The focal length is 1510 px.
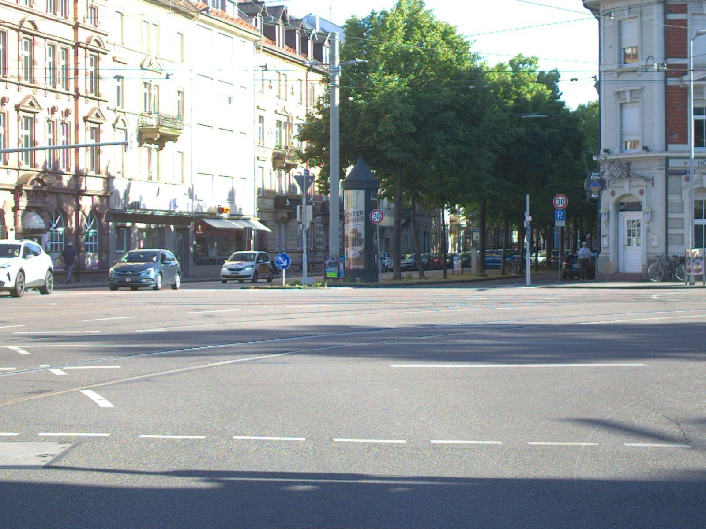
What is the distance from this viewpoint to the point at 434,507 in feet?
27.7

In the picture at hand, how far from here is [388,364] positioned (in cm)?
1718

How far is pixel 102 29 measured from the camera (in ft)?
244

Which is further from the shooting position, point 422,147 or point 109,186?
point 109,186

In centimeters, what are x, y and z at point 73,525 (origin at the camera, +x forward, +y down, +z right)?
(777, 133, -144)

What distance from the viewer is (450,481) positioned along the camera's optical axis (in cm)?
925

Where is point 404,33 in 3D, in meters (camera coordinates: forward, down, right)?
(68.26, -10.36, 2.32)

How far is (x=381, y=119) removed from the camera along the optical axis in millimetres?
66764

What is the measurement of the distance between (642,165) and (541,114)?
20886 mm

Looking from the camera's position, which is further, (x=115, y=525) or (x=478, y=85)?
(x=478, y=85)

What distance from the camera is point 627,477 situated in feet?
31.4

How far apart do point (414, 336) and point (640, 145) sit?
130 ft

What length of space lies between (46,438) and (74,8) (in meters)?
63.5

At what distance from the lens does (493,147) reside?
250 feet

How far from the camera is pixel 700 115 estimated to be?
5764 centimetres

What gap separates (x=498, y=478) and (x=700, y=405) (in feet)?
15.0

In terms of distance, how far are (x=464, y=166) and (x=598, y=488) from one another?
65.7m

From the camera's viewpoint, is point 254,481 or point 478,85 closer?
point 254,481

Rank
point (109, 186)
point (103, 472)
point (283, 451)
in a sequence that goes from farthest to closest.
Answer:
point (109, 186)
point (283, 451)
point (103, 472)

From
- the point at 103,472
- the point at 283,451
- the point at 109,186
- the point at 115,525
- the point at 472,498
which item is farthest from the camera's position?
the point at 109,186

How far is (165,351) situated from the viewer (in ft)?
61.7

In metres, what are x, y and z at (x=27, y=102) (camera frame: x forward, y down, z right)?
(67.36, -7.19, -14.56)

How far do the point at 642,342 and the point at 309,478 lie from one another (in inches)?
485
